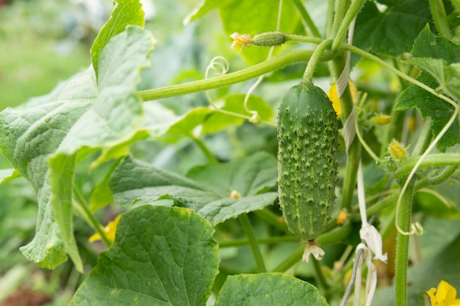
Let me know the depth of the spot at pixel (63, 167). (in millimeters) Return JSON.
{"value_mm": 443}
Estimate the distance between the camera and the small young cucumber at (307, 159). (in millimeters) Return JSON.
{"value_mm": 507}
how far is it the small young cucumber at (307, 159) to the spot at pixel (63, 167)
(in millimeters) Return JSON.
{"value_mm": 155}
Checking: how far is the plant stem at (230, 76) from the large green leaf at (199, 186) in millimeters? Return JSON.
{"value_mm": 147}
